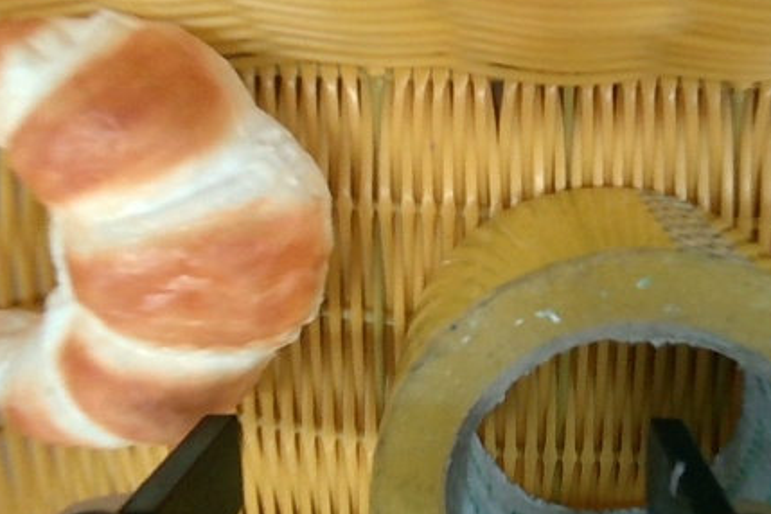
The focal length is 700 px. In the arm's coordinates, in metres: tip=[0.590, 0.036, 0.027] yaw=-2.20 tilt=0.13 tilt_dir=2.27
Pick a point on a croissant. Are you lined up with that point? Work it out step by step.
Croissant: pixel (157, 225)
Spot straight below the gripper: (443, 459)
Offset right in the picture: about -0.050 m
Offset up in the picture: about 0.064 m
Picture right, in the arm's axes = (cos(yaw), sin(yaw)) = (cos(-2.20), sin(-2.20)) = (-0.589, -0.808)
Picture up, in the arm's axes = (-sin(yaw), cos(yaw)) = (0.808, -0.589)
Move = offset right * picture right + offset up * picture up = -0.050 * (-0.589, -0.808) + 0.064 * (0.808, -0.589) = (0.081, 0.003) m
Target = tip + move = (0.590, 0.036) + (0.081, 0.003) = (0.671, 0.039) m
Length of the move = sqrt(0.081^2 + 0.003^2) = 0.081 m
Lined up (within 0.02 m)? 0.081 >= 0.02, so no
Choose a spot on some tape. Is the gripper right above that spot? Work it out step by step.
Tape: pixel (444, 387)
Spot straight below the gripper: (443, 459)
Offset right in the picture: about 0.003 m
Offset up in the picture: about 0.031 m
Picture right, in the arm's axes = (cos(yaw), sin(yaw)) = (cos(-2.20), sin(-2.20)) = (-0.589, -0.808)
Picture up, in the arm's axes = (-sin(yaw), cos(yaw)) = (0.808, -0.589)
Move = offset right * picture right + offset up * picture up = 0.003 * (-0.589, -0.808) + 0.031 * (0.808, -0.589) = (0.023, -0.021) m
Target = tip + move = (0.590, 0.036) + (0.023, -0.021) = (0.613, 0.015) m
Length of the move = sqrt(0.023^2 + (-0.021)^2) = 0.031 m
Lined up (within 0.02 m)? 0.031 >= 0.02, so no
